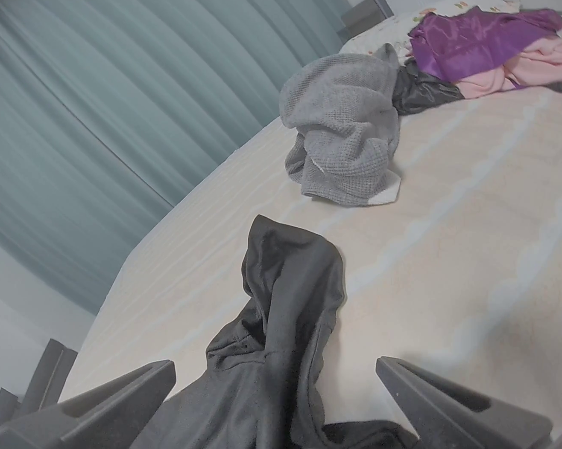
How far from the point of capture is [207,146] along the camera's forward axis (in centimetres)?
129.2

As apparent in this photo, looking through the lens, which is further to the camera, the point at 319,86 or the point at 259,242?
the point at 319,86

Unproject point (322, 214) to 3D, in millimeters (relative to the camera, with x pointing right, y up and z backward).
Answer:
(45, 11, -240)

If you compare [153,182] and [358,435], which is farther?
[153,182]

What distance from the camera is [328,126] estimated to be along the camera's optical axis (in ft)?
0.674

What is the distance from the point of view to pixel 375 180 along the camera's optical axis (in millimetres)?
185

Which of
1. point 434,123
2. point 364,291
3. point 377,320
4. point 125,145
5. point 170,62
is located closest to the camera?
point 377,320

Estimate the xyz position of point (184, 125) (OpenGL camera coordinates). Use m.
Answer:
(-0.562, 0.600, -1.205)

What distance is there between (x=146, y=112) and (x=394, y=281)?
4.864 feet

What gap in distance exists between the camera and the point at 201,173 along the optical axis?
4.454 ft

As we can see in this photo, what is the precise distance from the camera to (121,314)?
0.472 m

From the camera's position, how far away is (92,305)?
1681mm

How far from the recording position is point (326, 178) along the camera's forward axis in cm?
23.0

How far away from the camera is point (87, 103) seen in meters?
0.985

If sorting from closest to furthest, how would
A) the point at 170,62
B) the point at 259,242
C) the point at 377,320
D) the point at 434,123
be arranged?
the point at 377,320 < the point at 259,242 < the point at 434,123 < the point at 170,62

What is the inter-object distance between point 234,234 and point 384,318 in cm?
26.4

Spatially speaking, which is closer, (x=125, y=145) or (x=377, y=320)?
(x=377, y=320)

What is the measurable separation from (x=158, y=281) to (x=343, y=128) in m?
0.464

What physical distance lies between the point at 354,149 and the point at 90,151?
1.633 metres

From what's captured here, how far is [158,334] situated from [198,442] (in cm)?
20.2

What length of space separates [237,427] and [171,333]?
189mm

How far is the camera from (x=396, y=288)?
132mm

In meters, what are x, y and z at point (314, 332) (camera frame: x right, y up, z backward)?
(0.023, -0.070, -0.133)
